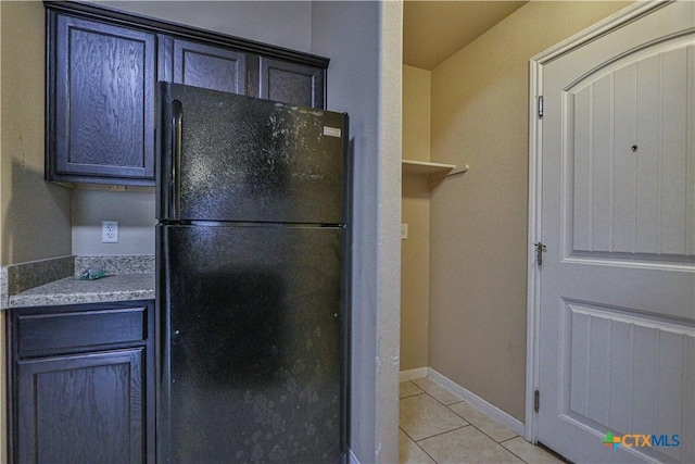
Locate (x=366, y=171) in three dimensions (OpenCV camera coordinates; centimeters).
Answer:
(8, -27, 137)

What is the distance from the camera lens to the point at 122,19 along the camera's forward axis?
141 centimetres

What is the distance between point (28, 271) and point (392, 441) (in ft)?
5.32

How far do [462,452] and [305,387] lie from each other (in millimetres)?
992

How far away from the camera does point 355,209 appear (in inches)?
57.9

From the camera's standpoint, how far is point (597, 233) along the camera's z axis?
145 cm

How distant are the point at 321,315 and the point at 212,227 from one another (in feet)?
1.87

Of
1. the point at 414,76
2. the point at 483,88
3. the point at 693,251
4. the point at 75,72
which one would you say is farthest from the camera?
the point at 414,76

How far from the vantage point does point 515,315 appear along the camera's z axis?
1854 mm

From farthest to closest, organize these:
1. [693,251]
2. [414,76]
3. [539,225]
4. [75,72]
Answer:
[414,76], [539,225], [75,72], [693,251]

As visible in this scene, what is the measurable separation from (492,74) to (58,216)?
2.56 m

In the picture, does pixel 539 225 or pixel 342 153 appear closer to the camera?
pixel 342 153

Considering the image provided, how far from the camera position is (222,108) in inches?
45.8

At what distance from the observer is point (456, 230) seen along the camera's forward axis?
7.47ft

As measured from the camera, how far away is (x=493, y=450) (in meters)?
1.66

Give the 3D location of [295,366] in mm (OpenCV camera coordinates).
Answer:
(-213, 555, 1289)

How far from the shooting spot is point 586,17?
1508 mm

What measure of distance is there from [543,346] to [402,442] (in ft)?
3.05

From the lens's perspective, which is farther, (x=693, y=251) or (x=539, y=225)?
(x=539, y=225)

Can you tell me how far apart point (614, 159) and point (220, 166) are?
5.50ft

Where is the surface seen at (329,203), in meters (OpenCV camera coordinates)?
(-0.08, -0.12, 1.35)

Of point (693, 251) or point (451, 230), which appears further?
point (451, 230)

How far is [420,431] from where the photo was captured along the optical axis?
1.83 metres
